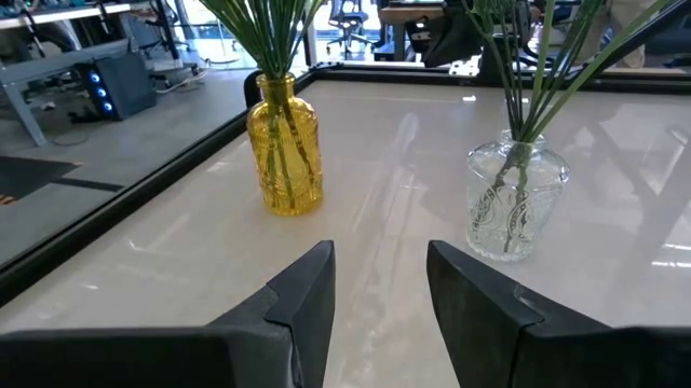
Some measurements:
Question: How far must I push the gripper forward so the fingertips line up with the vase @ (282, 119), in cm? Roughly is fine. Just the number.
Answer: 21

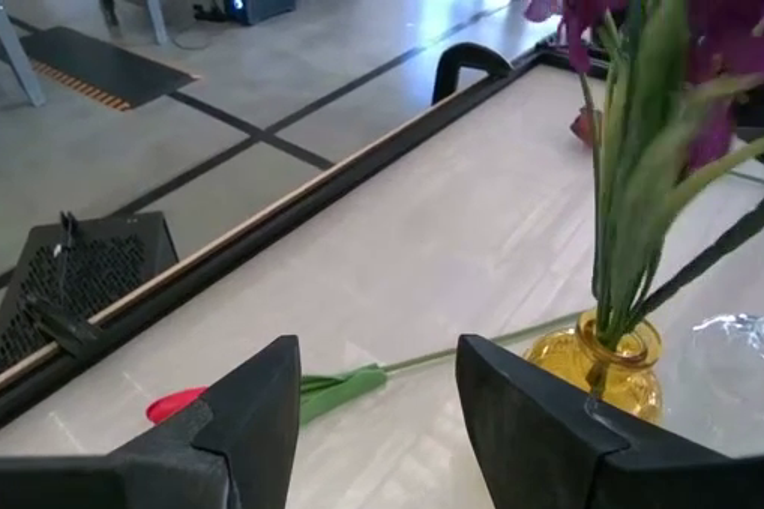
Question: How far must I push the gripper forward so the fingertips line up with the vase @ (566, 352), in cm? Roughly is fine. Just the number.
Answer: 10

